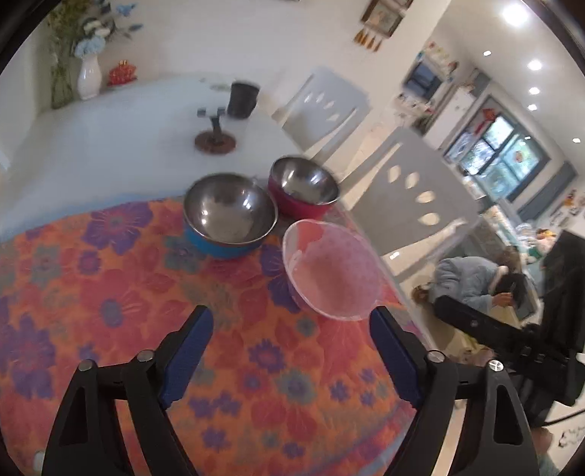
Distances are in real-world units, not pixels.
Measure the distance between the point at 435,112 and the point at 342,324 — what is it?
17.403ft

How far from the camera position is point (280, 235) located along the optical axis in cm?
35.5

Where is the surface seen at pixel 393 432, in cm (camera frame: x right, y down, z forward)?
(14.5, 27.3, 21.8)

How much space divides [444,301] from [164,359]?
17.5 centimetres

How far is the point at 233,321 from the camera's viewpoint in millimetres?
255

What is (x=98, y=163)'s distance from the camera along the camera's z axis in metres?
0.32

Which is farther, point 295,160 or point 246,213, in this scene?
point 295,160

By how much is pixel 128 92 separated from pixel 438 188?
0.97 m

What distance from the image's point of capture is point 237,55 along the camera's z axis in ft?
2.31

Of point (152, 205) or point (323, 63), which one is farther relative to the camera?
point (323, 63)

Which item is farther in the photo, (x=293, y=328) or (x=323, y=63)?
(x=323, y=63)

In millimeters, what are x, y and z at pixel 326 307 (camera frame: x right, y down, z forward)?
(48, 95, 309)

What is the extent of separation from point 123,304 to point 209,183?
0.19 meters

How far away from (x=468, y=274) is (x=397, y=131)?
1.06 meters

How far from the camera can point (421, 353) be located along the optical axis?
73 millimetres

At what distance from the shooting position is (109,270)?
22.5cm

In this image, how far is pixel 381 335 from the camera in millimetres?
96

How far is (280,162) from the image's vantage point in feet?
1.21

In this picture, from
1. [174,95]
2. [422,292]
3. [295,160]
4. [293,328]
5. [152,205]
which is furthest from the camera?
[422,292]

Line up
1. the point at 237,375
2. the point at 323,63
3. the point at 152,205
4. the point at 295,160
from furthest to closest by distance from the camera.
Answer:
the point at 323,63 → the point at 295,160 → the point at 152,205 → the point at 237,375

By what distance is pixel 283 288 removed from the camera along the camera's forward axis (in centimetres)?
30.4

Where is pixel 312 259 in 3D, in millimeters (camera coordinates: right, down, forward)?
(31, 32, 346)

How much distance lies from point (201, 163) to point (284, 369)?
1.227 feet
